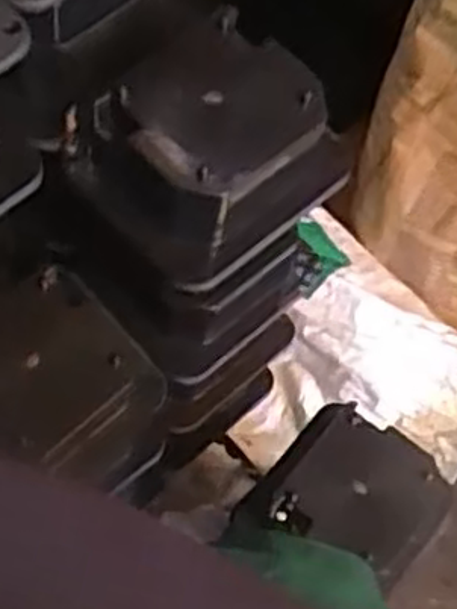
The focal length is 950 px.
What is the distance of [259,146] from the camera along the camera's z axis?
57.5 cm

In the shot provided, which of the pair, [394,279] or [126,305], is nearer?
[126,305]

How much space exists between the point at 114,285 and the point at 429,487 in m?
0.285

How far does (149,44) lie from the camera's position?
606 mm

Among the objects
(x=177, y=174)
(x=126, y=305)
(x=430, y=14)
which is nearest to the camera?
(x=177, y=174)

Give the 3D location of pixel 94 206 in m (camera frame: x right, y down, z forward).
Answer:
(-0.085, -0.061, 0.610)

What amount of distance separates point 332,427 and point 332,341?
0.199 metres

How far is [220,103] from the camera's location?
583 mm

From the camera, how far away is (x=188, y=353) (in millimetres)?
711

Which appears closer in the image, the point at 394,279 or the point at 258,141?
the point at 258,141

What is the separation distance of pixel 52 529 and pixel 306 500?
35.7cm

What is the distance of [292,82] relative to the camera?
1.936ft

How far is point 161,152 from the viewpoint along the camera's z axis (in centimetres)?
56.3

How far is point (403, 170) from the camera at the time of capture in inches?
37.36

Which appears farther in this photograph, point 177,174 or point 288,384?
point 288,384

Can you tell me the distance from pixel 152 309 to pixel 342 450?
19.1 cm

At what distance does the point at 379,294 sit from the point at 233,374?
0.758 ft

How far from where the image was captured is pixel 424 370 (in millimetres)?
928

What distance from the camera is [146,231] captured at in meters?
0.599

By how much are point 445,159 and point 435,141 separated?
2.0 cm

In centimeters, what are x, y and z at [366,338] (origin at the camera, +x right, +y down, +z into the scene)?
(13.2, 3.4, 93.7)

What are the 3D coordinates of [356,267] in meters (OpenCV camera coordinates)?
(0.130, -0.036, 1.006)

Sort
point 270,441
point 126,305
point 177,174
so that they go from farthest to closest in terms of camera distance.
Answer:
point 270,441
point 126,305
point 177,174
